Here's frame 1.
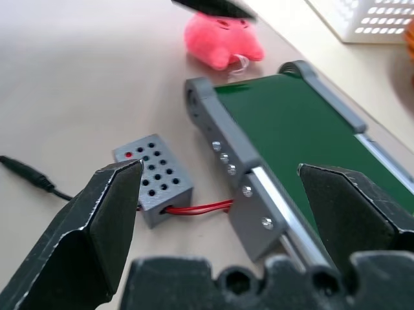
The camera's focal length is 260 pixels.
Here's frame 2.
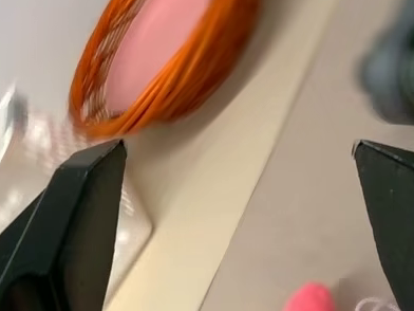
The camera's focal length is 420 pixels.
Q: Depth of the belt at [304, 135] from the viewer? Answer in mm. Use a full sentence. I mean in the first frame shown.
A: The z-distance from the camera to the belt at [304, 135] is 190 mm.
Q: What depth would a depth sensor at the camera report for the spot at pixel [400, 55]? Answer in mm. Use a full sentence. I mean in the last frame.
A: The distance from the camera to the spot at pixel [400, 55] comes out to 143 mm.
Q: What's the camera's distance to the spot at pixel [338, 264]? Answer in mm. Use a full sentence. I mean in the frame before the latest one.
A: The depth of the spot at pixel [338, 264] is 78 mm.
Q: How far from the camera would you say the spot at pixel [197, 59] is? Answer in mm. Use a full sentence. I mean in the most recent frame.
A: The spot at pixel [197, 59] is at a depth of 282 mm.
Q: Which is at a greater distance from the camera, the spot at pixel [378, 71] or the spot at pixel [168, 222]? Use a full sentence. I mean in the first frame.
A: Between the spot at pixel [168, 222] and the spot at pixel [378, 71], the one that lies farther from the camera is the spot at pixel [378, 71].
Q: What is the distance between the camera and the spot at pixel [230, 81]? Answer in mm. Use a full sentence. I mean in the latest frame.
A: The distance from the camera to the spot at pixel [230, 81] is 339 mm.
